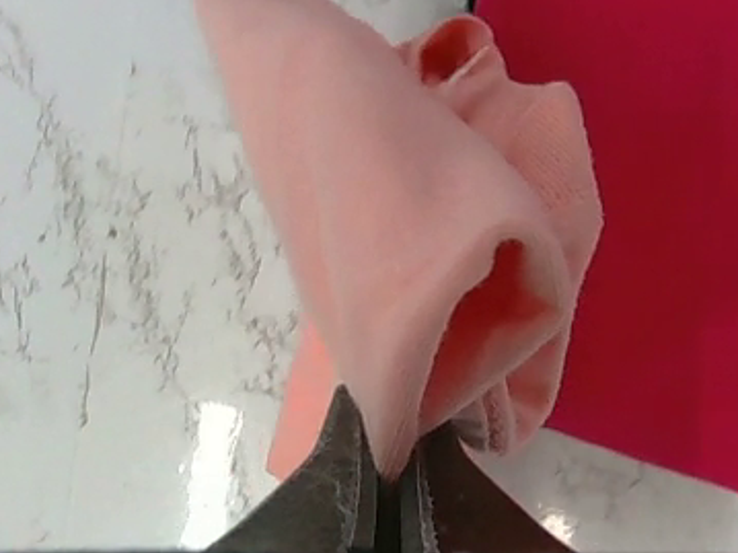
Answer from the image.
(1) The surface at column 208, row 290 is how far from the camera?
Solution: 396mm
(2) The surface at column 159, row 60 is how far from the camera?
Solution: 410mm
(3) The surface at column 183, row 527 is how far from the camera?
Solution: 388mm
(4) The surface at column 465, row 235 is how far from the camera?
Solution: 115mm
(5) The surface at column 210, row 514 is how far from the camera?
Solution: 386mm
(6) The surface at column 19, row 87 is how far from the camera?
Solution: 421mm
